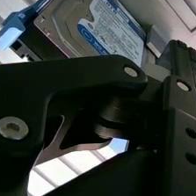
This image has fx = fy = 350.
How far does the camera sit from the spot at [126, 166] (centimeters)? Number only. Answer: 8.4
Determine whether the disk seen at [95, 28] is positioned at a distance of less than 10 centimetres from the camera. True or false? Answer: False
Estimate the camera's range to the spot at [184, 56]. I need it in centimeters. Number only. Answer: 15.2
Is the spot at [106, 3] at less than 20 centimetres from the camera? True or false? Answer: False
